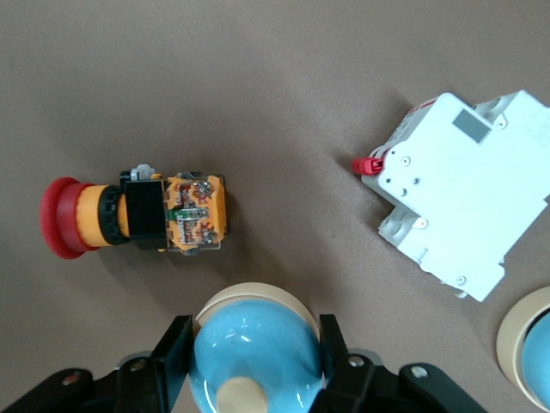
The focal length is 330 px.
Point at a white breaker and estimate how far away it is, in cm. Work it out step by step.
Pixel: (465, 174)
Opposite edges: (407, 256), (526, 93)
Apparent span = sqrt((526 - 407)^2 + (256 - 93)^2) = 202 px
Real span: about 7.6 cm
Depth = focal length * real span / apparent span = 330 * 7.6 / 202 = 12.4 cm
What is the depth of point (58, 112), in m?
0.169
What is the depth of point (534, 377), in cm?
15.2
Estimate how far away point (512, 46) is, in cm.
15.5
